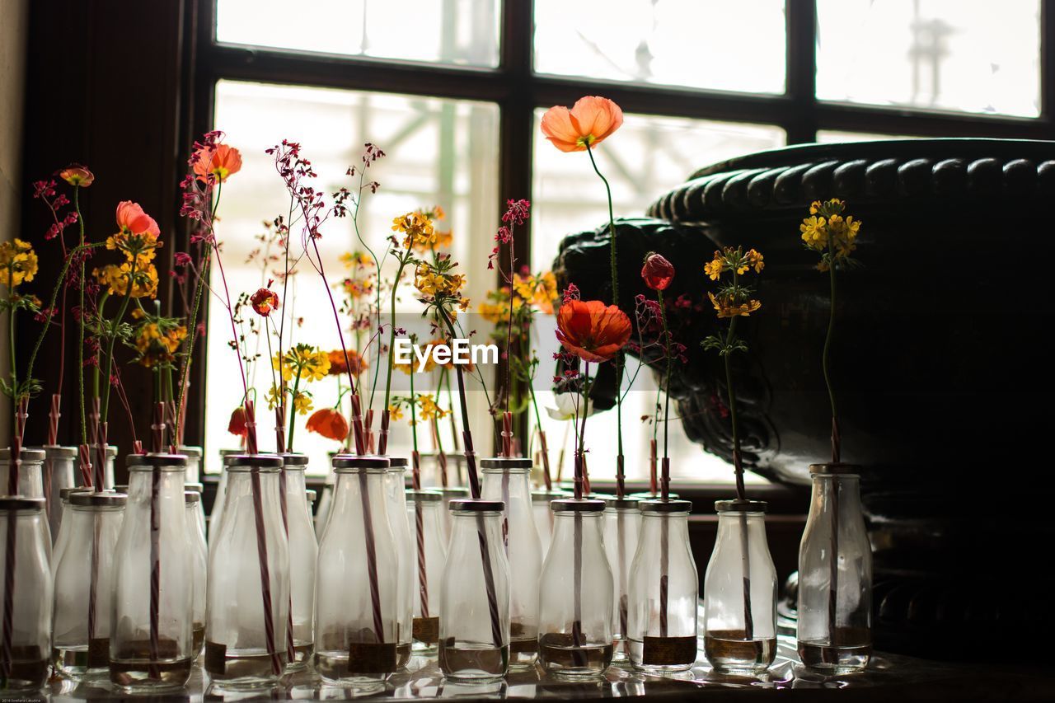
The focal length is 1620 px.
<question>Check: the window pane seen at x=335, y=145 nearer than 200 centimetres to camera? Return a boolean.</question>
<answer>True</answer>
<question>What's the depth of the glass bottle seen at x=249, y=578 in this frame in cm? Digits only.</question>
<answer>101.2</answer>
<question>Is it the clear glass milk bottle seen at x=152, y=581 or the surface at x=288, y=112 that's farther from the camera?</question>
<answer>surface at x=288, y=112</answer>
<question>I'd like the distance from the camera to the surface at x=956, y=443. (in cm) Digits only.</question>
<answer>113.2</answer>
<question>From the camera's point of view, how much farther is the surface at x=618, y=149 than the green stem seen at x=614, y=293 in cm? Digits only.</question>
<answer>66.3</answer>
<question>Give the depth of the flower stem seen at x=825, y=365 relative to the camera. (in cm) Digits only.</question>
<answer>108.9</answer>
<question>In three-dimensional space, how far apart are the flower stem seen at x=825, y=365 and the window pane seen at x=335, y=145 in cm? Digits only.</question>
<answer>76.9</answer>
